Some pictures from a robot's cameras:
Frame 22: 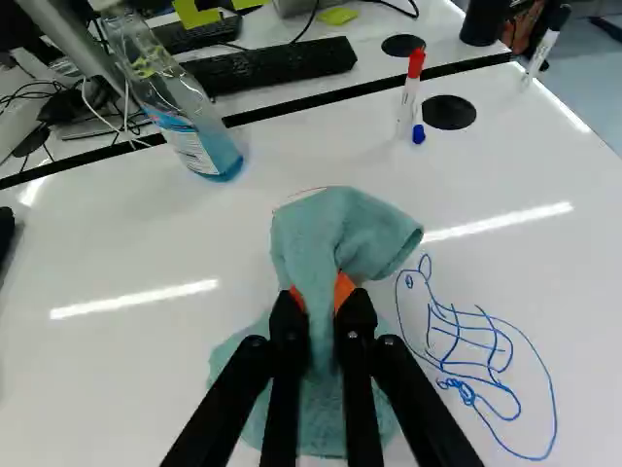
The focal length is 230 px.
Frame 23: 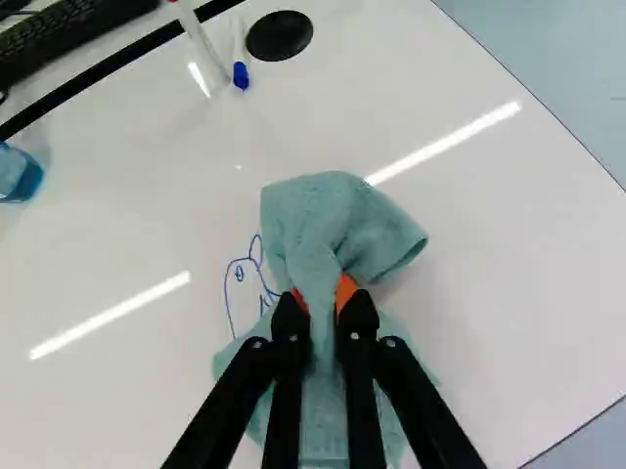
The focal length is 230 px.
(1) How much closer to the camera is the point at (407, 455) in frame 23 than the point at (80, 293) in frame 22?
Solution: 13.1 cm
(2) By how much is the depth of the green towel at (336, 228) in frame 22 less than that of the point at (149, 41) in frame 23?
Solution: 18.7 cm
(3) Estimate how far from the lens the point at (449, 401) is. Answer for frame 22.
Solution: 21.8 cm
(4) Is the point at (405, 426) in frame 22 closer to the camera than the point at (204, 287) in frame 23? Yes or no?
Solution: Yes
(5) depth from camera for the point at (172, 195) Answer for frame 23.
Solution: 26.2 cm
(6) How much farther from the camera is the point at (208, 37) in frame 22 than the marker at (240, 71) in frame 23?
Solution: 28.8 cm
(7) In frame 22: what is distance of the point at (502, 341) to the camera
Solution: 23.5 cm
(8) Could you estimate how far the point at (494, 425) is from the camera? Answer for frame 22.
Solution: 20.6 cm
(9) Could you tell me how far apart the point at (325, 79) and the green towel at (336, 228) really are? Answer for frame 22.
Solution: 44.9 cm
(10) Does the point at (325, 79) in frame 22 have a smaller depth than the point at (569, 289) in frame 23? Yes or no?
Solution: No
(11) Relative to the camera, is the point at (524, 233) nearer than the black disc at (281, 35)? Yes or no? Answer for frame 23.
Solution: Yes
